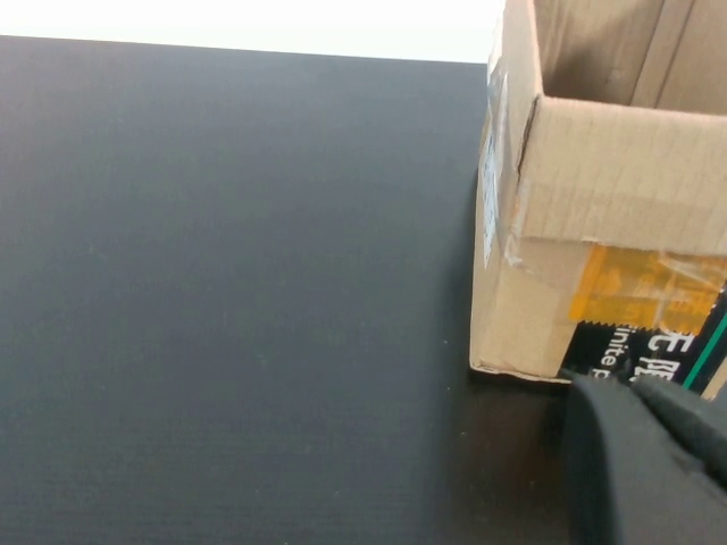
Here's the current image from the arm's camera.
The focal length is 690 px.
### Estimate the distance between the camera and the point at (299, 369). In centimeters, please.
31.5

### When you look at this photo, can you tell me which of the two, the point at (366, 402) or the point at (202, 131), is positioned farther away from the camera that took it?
point at (202, 131)

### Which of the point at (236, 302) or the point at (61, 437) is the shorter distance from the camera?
point at (61, 437)

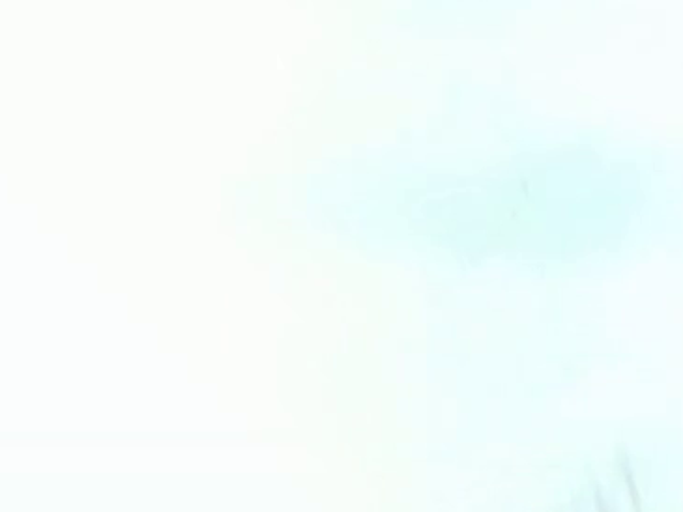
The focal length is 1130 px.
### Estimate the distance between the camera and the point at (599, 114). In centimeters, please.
51.7

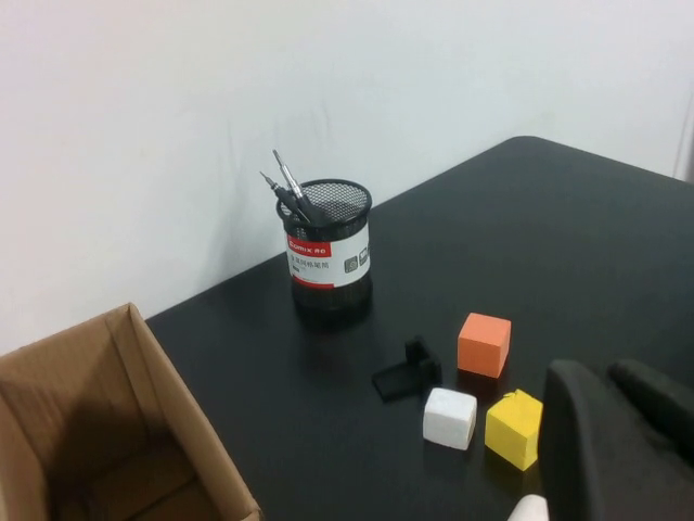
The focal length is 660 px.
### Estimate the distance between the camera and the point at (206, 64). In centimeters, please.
59.5

